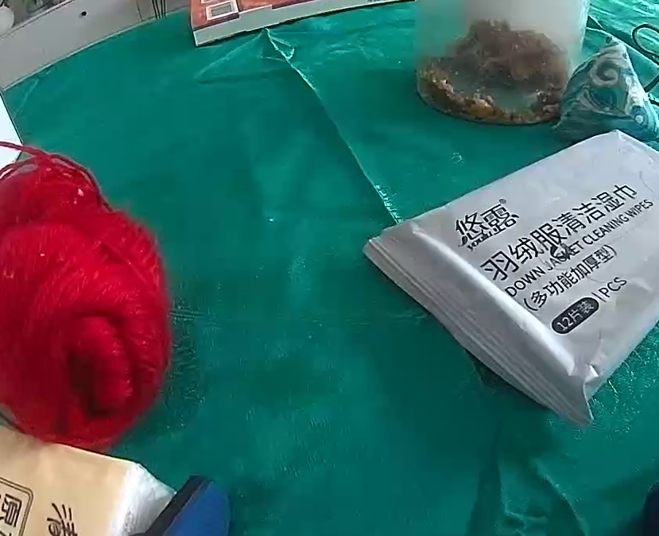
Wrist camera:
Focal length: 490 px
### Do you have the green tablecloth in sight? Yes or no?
Yes

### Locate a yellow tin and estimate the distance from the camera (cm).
No yellow tin in view

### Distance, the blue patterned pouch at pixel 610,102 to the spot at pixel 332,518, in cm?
~18.5 cm

